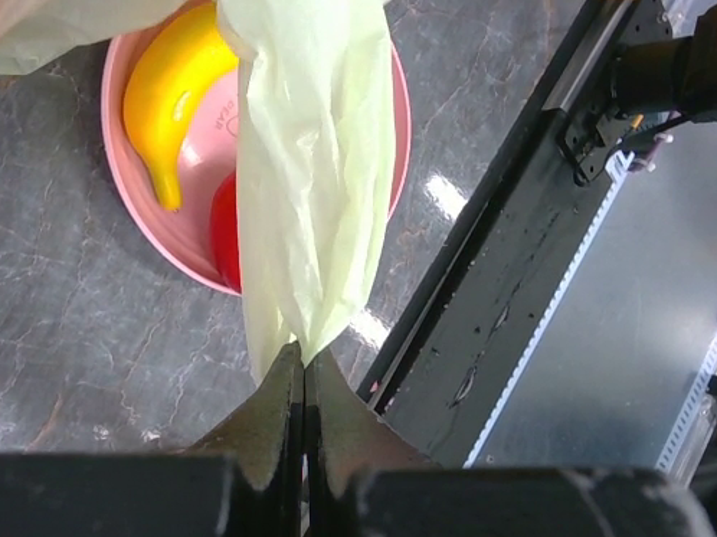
### Which vertical line of a 3x3 composition grid lies farther from the pink plate at (177, 232): left or right?
right

### Counting pixel columns from the left edge, does the pink plate at (177, 232) come before the middle column?
yes

